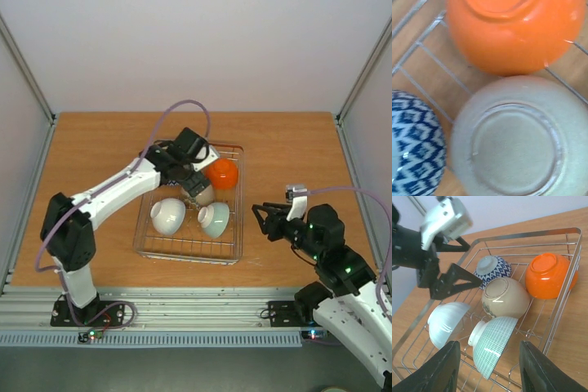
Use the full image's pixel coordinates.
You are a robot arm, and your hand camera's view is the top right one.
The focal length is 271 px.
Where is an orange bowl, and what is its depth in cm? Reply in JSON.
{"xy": [515, 2], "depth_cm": 18.5}
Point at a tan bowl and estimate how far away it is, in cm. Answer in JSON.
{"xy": [524, 147], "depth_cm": 16.5}
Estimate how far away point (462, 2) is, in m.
0.20
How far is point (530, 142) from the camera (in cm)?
16.4
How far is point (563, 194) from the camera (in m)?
0.16
